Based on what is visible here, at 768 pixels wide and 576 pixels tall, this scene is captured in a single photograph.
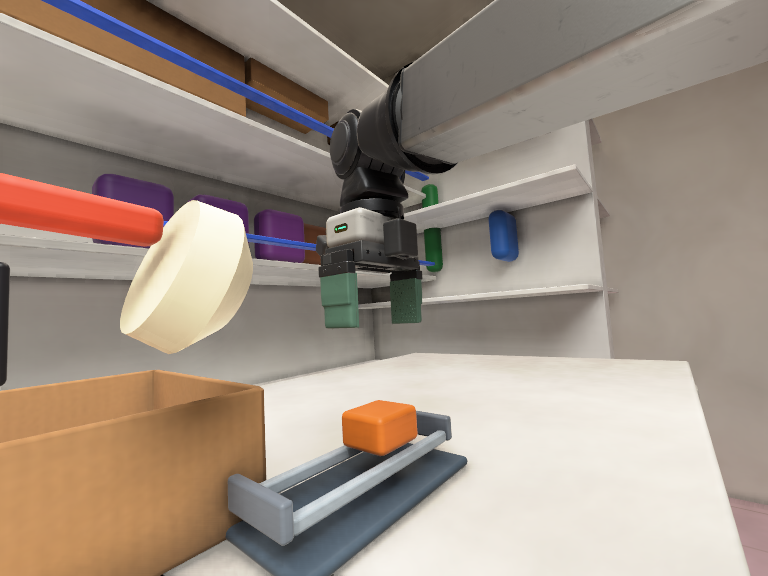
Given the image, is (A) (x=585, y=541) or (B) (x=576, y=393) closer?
(A) (x=585, y=541)

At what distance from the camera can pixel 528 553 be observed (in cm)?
23.3

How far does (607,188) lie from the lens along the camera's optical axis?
6.009ft

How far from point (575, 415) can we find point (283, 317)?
4.446ft

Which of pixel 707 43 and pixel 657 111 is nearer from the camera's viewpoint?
pixel 707 43

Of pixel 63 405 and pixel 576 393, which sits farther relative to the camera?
pixel 576 393

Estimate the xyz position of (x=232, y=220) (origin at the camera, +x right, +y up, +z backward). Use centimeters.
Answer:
(-9.4, 4.2, -21.2)

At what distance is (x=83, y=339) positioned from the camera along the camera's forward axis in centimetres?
107.3

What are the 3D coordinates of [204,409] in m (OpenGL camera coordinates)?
(-0.136, -0.092, -0.260)

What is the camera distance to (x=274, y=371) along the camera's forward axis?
5.146 ft

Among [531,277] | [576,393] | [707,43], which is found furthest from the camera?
[531,277]

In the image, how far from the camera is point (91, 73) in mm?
814

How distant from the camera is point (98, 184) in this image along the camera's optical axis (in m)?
0.980

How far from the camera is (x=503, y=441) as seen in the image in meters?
0.431

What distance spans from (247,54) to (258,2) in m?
0.259

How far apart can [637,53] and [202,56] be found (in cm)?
156.2

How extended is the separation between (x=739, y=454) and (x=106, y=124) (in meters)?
2.708

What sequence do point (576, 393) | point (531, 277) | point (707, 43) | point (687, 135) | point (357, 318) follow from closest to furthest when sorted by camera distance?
point (707, 43), point (357, 318), point (576, 393), point (531, 277), point (687, 135)

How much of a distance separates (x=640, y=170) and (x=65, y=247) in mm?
2277

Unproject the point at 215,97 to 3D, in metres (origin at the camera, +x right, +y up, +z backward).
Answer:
(-0.637, 0.720, -1.295)

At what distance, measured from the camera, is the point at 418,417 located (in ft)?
1.319

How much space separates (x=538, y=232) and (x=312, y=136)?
4.194ft

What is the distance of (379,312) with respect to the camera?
6.851 feet
